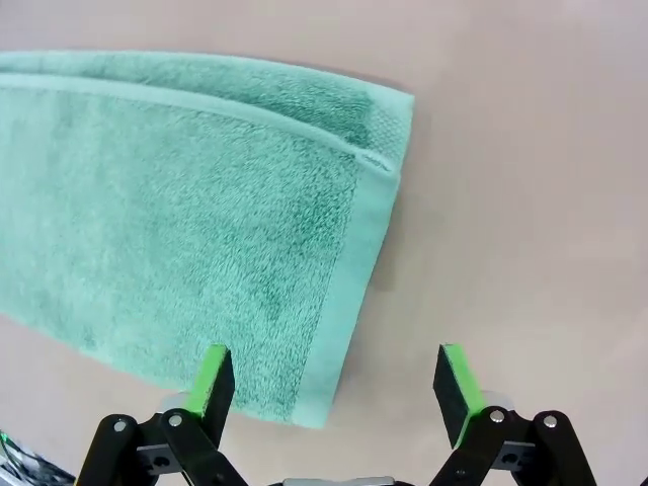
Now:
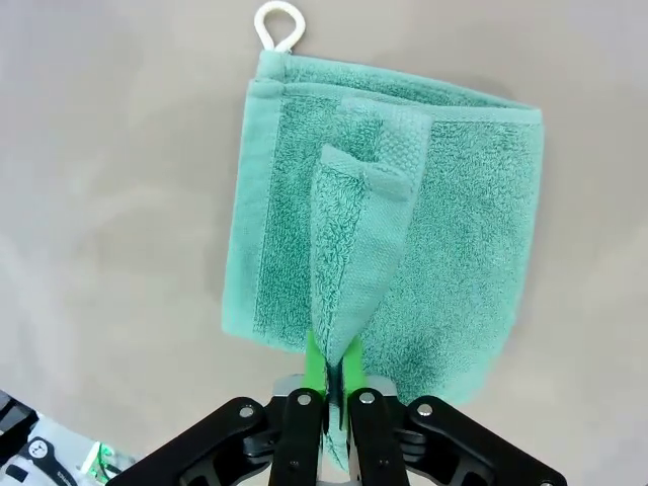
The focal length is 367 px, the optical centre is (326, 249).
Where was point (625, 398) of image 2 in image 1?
hidden
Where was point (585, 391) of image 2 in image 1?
[398, 446]
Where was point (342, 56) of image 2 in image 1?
[55, 43]
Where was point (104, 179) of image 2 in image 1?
out of view
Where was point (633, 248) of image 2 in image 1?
[434, 251]
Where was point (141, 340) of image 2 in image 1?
out of view
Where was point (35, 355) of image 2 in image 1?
out of view
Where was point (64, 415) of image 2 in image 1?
out of view
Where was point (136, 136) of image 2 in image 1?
out of view
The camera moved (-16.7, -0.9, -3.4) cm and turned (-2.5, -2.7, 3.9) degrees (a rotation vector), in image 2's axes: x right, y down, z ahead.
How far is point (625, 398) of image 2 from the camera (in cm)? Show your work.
Match in image 1: hidden, so can't triangulate
Estimated depth ≈ 25.8 cm
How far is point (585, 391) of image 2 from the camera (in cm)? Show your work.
Match in image 1: (398, 446)
Lens distortion: too large to triangulate
Estimated depth ≈ 25.5 cm
